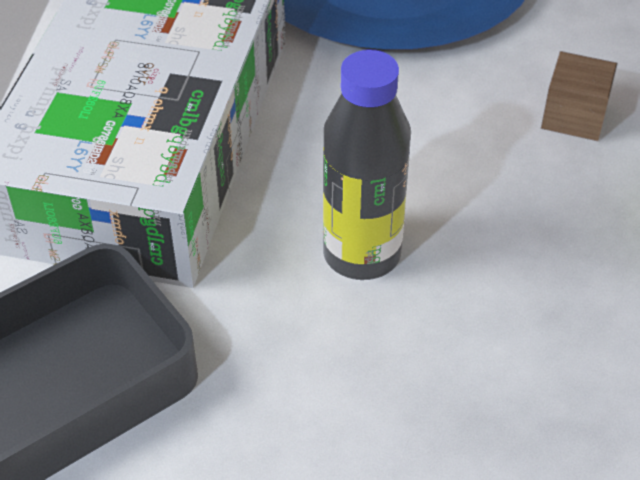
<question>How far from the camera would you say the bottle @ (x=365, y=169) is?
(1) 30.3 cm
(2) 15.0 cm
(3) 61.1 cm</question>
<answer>3</answer>
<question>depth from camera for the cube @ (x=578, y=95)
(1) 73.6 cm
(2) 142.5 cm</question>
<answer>1</answer>
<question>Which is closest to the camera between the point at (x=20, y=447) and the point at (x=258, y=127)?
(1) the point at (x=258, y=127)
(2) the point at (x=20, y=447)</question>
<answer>2</answer>
